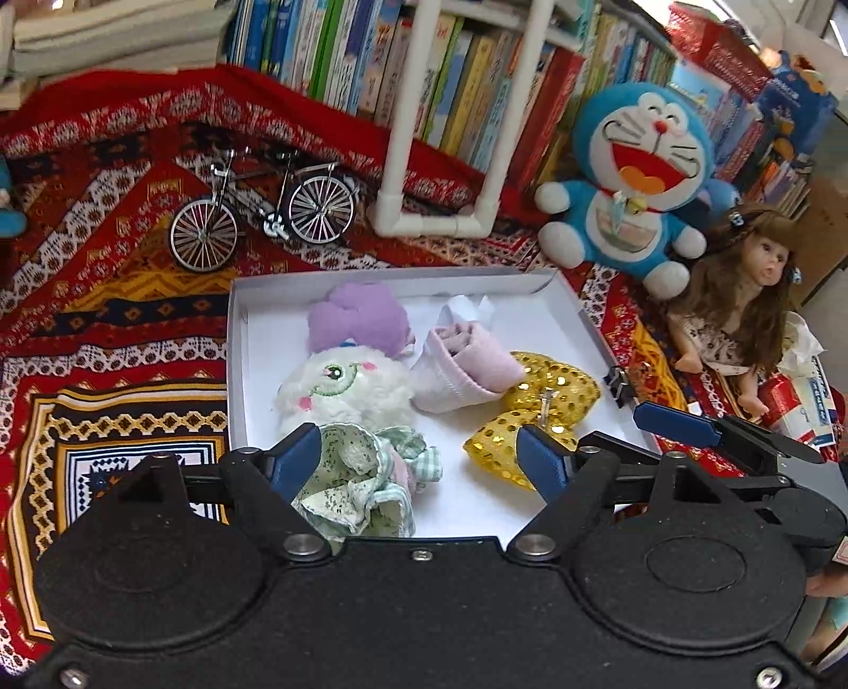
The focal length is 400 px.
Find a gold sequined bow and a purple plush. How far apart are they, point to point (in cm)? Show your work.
Gold sequined bow: at (536, 414), depth ~ 26.0 cm
Purple plush: at (354, 318), depth ~ 27.6 cm
Gap in the image plane ~ 14.2 cm
Depth gap = 27.6 - 26.0 = 1.6 cm
Total distance = sqrt(gap in the image plane**2 + depth gap**2) = sqrt(14.2**2 + 1.6**2) = 14.3 cm
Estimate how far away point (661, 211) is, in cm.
38.5
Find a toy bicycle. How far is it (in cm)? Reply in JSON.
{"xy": [263, 210], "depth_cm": 32.8}
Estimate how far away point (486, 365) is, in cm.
25.7
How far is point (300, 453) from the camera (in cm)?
11.8
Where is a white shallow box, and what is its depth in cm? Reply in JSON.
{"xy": [237, 350], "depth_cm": 24.5}
